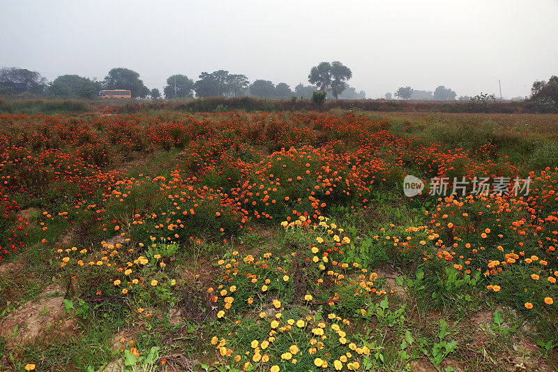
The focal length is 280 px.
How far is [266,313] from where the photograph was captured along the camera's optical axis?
3.01m

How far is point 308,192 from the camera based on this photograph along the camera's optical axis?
5180 mm

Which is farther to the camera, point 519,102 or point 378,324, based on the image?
point 519,102

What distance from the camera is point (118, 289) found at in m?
3.20

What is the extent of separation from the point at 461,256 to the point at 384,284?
0.99m

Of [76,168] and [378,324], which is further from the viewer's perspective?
[76,168]

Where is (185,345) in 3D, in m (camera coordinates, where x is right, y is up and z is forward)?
(-0.92, -1.56, 2.75)

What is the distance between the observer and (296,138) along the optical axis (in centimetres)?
958

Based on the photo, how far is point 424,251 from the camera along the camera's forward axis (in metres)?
3.65

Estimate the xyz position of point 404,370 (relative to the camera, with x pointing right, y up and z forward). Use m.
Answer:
(1.10, -1.62, 2.48)

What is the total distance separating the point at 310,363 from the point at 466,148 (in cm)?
866

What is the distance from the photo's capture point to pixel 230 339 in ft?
8.92

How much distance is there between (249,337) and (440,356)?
1764 millimetres

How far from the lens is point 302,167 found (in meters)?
5.57

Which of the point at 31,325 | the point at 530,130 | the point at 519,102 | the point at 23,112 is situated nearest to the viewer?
the point at 31,325

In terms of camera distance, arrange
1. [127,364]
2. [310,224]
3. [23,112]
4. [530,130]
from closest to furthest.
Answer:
[127,364] → [310,224] → [530,130] → [23,112]

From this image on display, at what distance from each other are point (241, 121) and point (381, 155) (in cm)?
735

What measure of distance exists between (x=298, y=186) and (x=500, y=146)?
7.48 m

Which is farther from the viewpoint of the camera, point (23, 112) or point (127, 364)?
point (23, 112)

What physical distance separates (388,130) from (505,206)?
753 centimetres

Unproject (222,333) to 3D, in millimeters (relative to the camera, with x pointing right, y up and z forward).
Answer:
(-568, -1496, 2852)

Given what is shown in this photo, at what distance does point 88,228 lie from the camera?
15.4ft

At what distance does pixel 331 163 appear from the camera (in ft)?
19.5
